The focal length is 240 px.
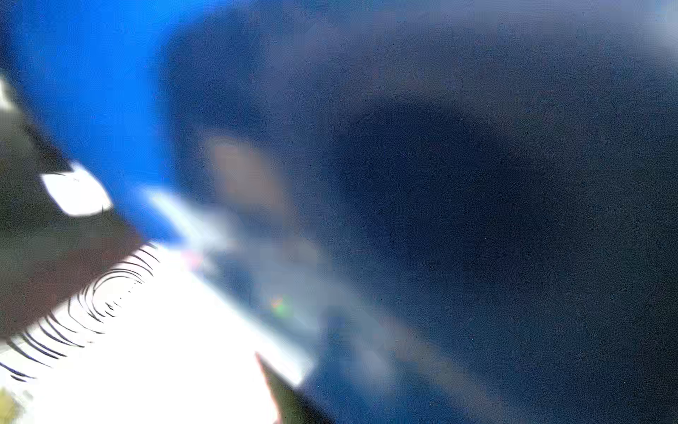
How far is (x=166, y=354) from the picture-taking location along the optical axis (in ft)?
1.142

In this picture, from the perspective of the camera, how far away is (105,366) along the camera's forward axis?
0.352 metres

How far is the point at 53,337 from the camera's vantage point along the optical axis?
1.309 feet

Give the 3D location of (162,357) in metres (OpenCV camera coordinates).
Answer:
(-0.248, 0.199, 0.345)

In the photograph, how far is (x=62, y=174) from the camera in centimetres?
7.1

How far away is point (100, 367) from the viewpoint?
0.351 metres

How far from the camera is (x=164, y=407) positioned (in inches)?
11.05

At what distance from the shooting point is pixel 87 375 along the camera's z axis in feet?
1.127

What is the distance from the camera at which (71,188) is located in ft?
0.238

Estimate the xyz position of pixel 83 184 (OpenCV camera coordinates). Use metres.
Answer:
(-0.077, -0.008, 0.073)

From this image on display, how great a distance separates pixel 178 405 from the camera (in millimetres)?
281
